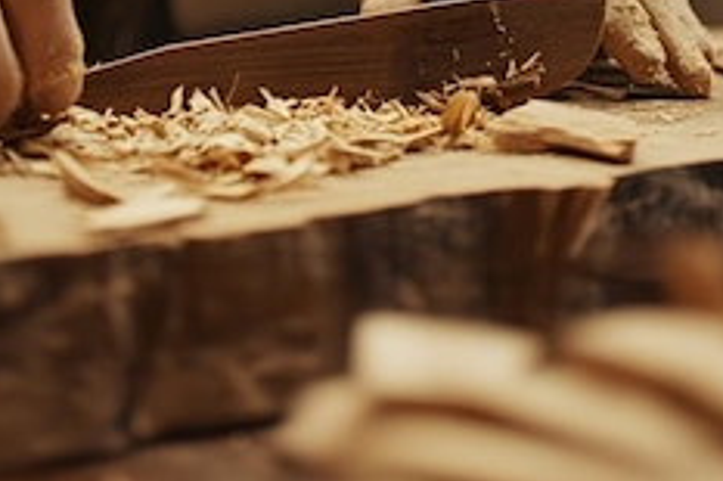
Please report the distance between the lens and the metal blade located at (377, 51). Give it in millimetres. Just the number. Answer: 1129
